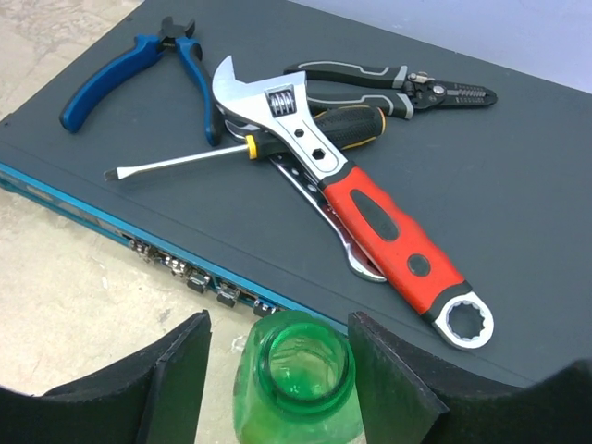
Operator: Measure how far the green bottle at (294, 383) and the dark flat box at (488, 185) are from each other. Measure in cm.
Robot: Somewhere around 23.0 centimeters.
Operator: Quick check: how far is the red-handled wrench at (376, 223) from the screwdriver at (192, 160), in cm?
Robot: Straight line: 13.2 centimeters.
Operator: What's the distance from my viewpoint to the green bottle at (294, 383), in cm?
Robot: 13.2 centimeters, roughly.
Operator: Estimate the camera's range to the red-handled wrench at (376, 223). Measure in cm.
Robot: It's roughly 24.7 centimeters from the lens.
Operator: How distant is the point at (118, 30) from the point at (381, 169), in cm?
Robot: Approximately 27.3 centimeters.
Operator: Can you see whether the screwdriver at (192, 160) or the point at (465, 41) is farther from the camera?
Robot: the point at (465, 41)
